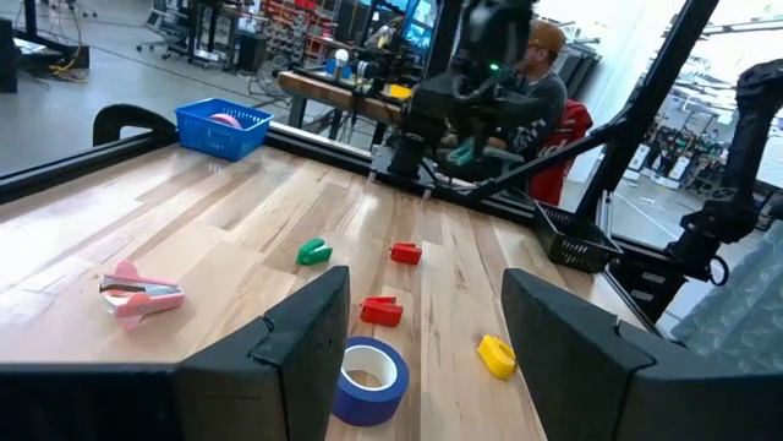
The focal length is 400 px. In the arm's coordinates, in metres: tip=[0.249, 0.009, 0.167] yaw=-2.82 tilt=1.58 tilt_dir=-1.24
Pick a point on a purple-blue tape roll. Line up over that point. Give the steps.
Purple-blue tape roll: at (365, 404)
Where the gripper would land: below the picture
Offset right in the picture ≈ 0.014 m
Offset up in the picture ≈ 0.119 m
Picture right, in the arm's axes = (cos(yaw), sin(yaw)) = (cos(-2.82), sin(-2.82)) = (-0.949, -0.316)
Picture up, in the arm's axes = (-sin(yaw), cos(yaw)) = (0.316, -0.949)
Move = offset right × picture right + offset up × picture up = 0.014 × (-0.949, -0.316) + 0.119 × (0.316, -0.949) = (0.024, -0.117) m
New position = tip + move = (0.249, 0.009) + (0.024, -0.117) = (0.273, -0.108) m
Distance to move = √(0.024² + (-0.117)²) = 0.119 m
Lined up before the move (within 0.02 m)? 0.119 ≥ 0.02, so no
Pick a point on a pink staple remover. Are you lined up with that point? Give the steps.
Pink staple remover: at (140, 295)
Where the gripper would land: below the picture
Offset right in the picture ≈ -0.170 m
Offset up in the picture ≈ 0.169 m
Picture right, in the arm's axes = (cos(yaw), sin(yaw)) = (cos(-2.82), sin(-2.82)) = (-0.949, -0.316)
Picture up, in the arm's axes = (-sin(yaw), cos(yaw)) = (0.316, -0.949)
Move = offset right × picture right + offset up × picture up = -0.170 × (-0.949, -0.316) + 0.169 × (0.316, -0.949) = (0.215, -0.107) m
New position = tip + move = (0.249, 0.009) + (0.215, -0.107) = (0.464, -0.098) m
Distance to move = √(0.215² + (-0.107)²) = 0.240 m
Lined up (within 0.02 m)? 0.240 ≥ 0.02, so no
